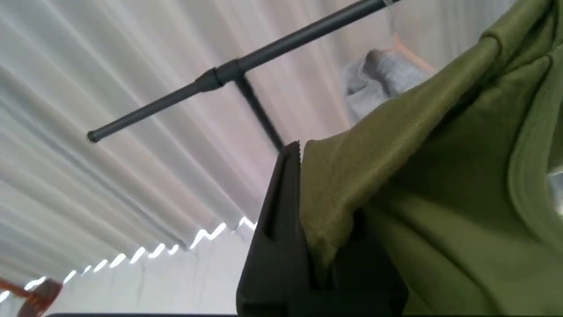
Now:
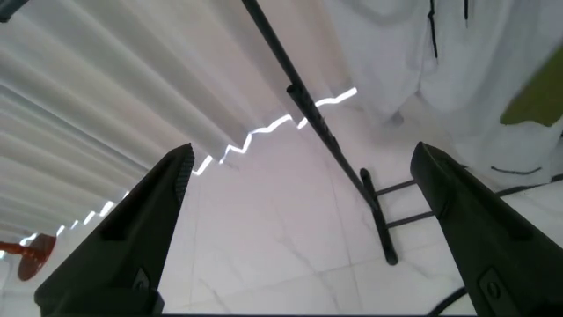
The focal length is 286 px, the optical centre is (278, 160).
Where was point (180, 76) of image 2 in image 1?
[208, 152]
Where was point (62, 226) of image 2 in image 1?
[74, 272]
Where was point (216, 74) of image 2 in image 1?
[240, 153]
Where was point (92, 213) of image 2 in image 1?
[105, 262]
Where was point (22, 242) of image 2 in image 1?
[28, 285]
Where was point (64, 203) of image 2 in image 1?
[79, 251]
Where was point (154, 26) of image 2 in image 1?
[193, 112]
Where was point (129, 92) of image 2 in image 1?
[161, 162]
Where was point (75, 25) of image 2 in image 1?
[129, 106]
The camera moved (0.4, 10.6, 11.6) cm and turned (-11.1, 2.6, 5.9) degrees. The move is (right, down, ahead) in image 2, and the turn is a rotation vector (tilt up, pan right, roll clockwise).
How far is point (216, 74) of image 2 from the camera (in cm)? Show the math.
Same point in image 1: (240, 153)
Lens distortion: small
Without the rotation = (240, 153) rotated by (11.1, -2.6, -5.9) degrees = (222, 101)
Parallax in y = 101 - 74 = 27 px
Pixels from centre = 101 - 160 = -59 px
Depth = (focal length × move down - pixels from centre × move ahead) / parallax = (286 × 10.6 - (-59) × 11.6) / 27 = (3031.6 - (-684.4)) / 27 = 3716 / 27 = 137.6 cm
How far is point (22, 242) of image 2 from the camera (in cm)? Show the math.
Same point in image 1: (28, 285)
Lens distortion: small
Without the rotation = (28, 285) rotated by (11.1, -2.6, -5.9) degrees = (35, 251)
Parallax in x = 35 - 22 = 13 px
Pixels from centre = 35 - 278 = -243 px
Depth = (focal length × move right - pixels from centre × move ahead) / parallax = (286 × 0.4 - (-243) × 11.6) / 13 = (114.4 - (-2818.8)) / 13 = 2933.2 / 13 = 225.6 cm
